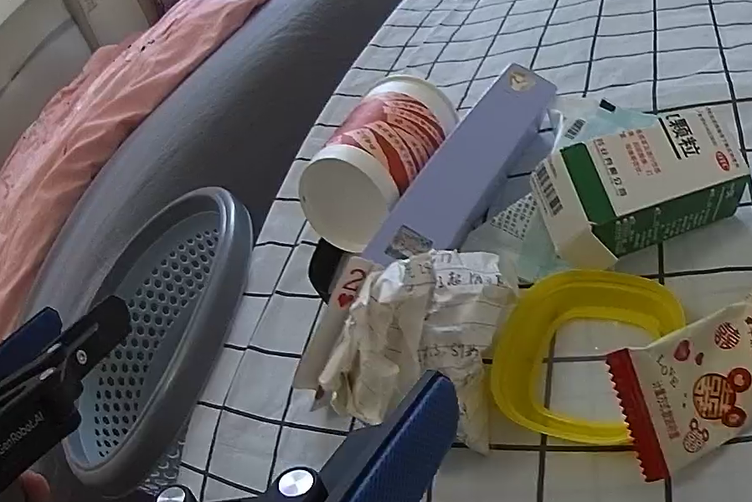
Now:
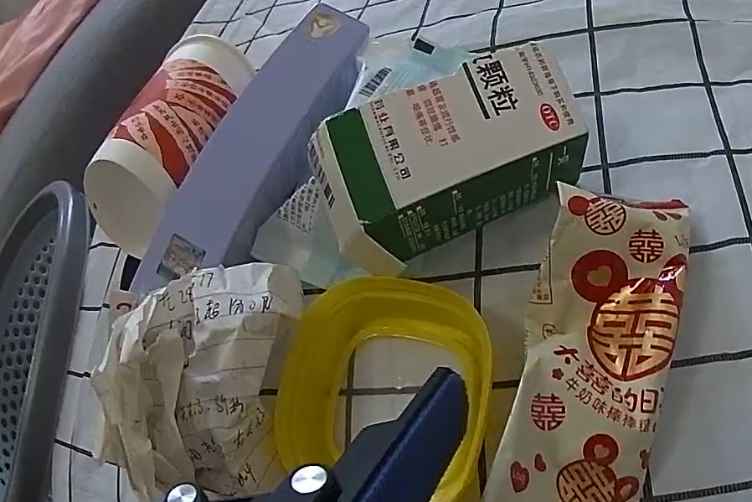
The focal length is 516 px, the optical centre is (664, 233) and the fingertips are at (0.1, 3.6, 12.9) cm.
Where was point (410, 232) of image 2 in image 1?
[619, 237]
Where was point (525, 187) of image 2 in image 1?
[701, 212]
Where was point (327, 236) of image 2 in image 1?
[539, 241]
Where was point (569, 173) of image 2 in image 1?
[731, 206]
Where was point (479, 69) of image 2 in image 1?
[670, 123]
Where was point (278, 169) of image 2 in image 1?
[491, 189]
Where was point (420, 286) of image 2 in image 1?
[628, 278]
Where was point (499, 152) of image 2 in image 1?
[687, 183]
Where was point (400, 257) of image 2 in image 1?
[614, 254]
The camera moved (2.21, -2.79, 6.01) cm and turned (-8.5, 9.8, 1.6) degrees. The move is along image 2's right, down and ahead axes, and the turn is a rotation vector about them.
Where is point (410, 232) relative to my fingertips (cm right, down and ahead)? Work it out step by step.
In image 1: (619, 237)
Lens distortion: too large to triangulate
Estimated depth: about 14.0 cm
Right of the camera: about -7.5 cm
Down from the camera: about 0.0 cm
From the fingertips = (right, down, depth) - fingertips = (-7.5, 0.0, 14.0) - (0.1, 3.6, 12.9) = (-7.6, -3.6, 1.1) cm
Between the fingers? no
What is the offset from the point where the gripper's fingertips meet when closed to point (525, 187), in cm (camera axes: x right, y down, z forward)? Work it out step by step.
In image 1: (701, 212)
Lens distortion: small
Without the rotation = (701, 212) rotated by (8.5, -9.8, -1.6) degrees = (611, 134)
Disparity in x = 611 - 525 = 86 px
Pixels from centre = 611 - 664 = -53 px
Depth = (focal length * move right - pixels from centre * move ahead) / disparity = (516 * 2.21 - (-53) * 6.01) / 86 = (1140.36 - (-318.53)) / 86 = 1458.89 / 86 = 17.0 cm
Right of the camera = (x - centre x) * depth / focal length = (525 - 664) * 17.0 / 516 = -4.6 cm
Down from the camera = (y - centre y) * depth / focal length = (187 - 233) * 17.0 / 516 = -1.5 cm
From the fingertips = (right, down, depth) - fingertips = (-4.6, -1.5, 17.0) - (0.1, 3.6, 12.9) = (-4.7, -5.1, 4.1) cm
Between the fingers? no
